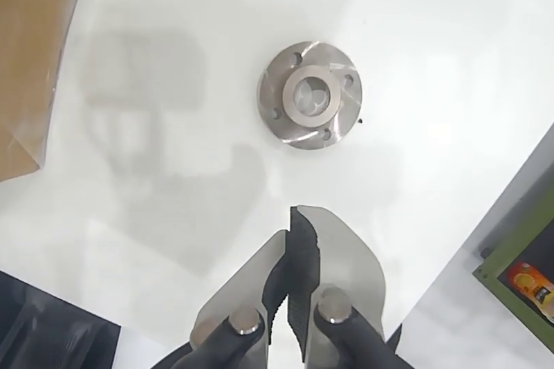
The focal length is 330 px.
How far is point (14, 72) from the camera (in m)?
0.157
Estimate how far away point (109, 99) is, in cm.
19.5
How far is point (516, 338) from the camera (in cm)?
96.1
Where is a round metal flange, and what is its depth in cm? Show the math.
Location: (310, 86)
Endpoints: (310, 41), (310, 148)
Span in the image = 148 - 41 = 107 px
Actual span ≈ 5.7 cm
Depth = focal length · actual span / span in the image = 330 · 5.7 / 107 = 17.6 cm
